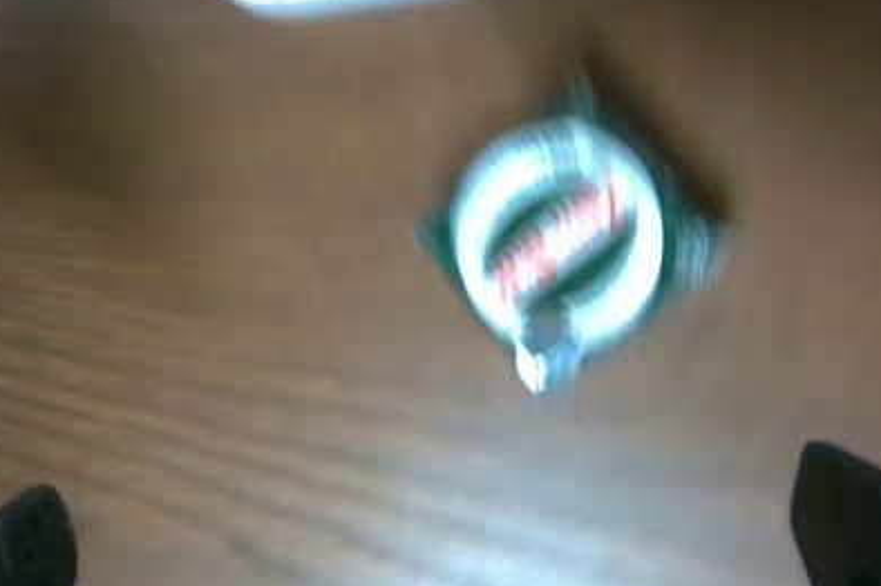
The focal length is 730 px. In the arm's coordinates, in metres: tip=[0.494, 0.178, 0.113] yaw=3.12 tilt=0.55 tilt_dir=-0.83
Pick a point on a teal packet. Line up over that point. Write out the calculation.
Teal packet: pixel (575, 233)
Going straight down, the gripper lands at: (571, 372)
Offset right in the picture ≈ 0.003 m
Offset up in the picture ≈ 0.039 m
Picture right, in the arm's axes = (cos(yaw), sin(yaw)) = (cos(3.12), sin(3.12)) = (-1.000, 0.022)
Picture up, in the arm's axes = (-sin(yaw), cos(yaw)) = (-0.022, -1.000)
Move = offset right × picture right + offset up × picture up = 0.003 × (-1.000, 0.022) + 0.039 × (-0.022, -1.000) = (-0.004, -0.039) m
Target = tip + move = (0.494, 0.178) + (-0.004, -0.039) = (0.490, 0.139) m
Length of the move = √((-0.004)² + (-0.039)²) = 0.039 m
Lined up to begin with (within 0.02 m)? 0.039 ≥ 0.02, so no
